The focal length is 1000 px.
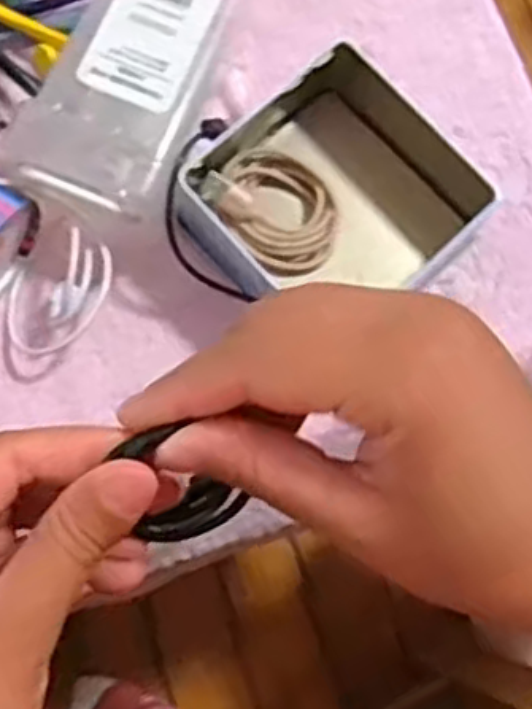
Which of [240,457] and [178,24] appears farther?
[178,24]

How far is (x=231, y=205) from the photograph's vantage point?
52.1 cm

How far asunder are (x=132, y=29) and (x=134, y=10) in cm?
1.1

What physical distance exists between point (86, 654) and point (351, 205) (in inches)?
21.45

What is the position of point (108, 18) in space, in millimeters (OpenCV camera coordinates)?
(-80, -171, 496)

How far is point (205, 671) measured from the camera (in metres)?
0.949

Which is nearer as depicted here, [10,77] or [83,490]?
[83,490]

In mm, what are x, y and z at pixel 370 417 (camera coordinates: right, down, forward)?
(26, 15, 248)

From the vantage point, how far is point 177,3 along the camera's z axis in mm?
503

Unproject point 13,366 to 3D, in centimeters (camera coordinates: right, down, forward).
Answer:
(-13.0, 0.6, 51.7)

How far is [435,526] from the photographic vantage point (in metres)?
0.251

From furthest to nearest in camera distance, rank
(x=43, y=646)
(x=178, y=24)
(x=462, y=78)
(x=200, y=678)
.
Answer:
(x=200, y=678)
(x=462, y=78)
(x=178, y=24)
(x=43, y=646)

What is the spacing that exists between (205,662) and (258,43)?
23.81 inches

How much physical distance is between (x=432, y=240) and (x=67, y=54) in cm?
21.8

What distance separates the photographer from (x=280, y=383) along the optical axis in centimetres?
25.5

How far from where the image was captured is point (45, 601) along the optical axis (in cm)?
26.3

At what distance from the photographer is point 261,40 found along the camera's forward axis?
0.559 meters

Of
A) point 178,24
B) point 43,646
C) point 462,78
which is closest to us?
point 43,646

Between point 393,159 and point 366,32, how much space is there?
0.268 ft

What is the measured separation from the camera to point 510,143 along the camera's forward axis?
1.816 feet

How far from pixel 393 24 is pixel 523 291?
172 millimetres

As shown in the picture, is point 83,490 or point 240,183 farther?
point 240,183

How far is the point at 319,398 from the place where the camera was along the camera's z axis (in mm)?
252
